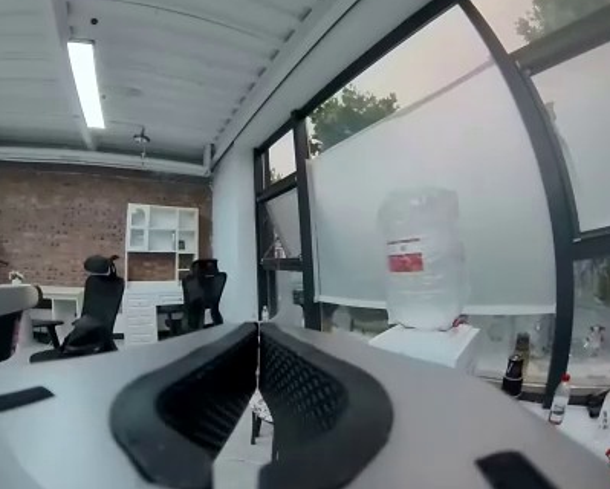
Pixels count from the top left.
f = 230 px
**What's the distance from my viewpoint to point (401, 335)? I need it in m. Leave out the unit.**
0.76

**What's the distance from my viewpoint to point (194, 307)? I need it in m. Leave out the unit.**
2.09

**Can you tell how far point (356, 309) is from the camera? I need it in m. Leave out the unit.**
1.79

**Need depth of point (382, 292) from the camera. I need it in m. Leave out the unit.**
1.53

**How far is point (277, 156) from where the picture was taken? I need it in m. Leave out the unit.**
2.60

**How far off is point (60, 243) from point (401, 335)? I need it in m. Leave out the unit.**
3.79

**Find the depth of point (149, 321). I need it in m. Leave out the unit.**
2.30

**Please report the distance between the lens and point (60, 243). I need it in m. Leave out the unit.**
2.06

